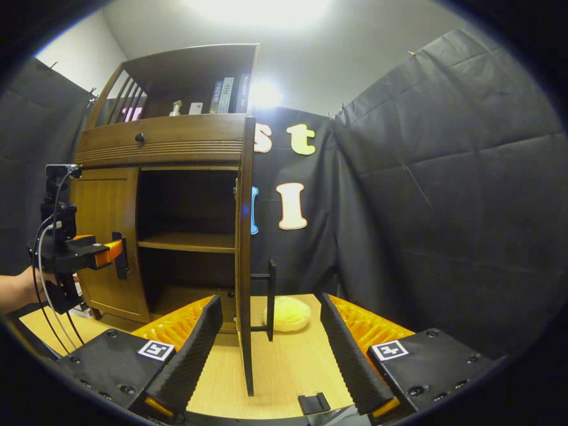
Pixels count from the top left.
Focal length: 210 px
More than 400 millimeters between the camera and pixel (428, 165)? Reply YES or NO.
YES.

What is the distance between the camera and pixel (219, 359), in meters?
Depth: 0.452 meters.

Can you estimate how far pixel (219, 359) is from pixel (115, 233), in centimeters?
Just about 50.7 centimeters.

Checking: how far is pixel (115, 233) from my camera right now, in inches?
Maybe 14.9 inches.

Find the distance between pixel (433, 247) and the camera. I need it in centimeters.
Approximately 55.2 centimeters.

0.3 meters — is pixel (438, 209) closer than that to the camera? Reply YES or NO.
NO.

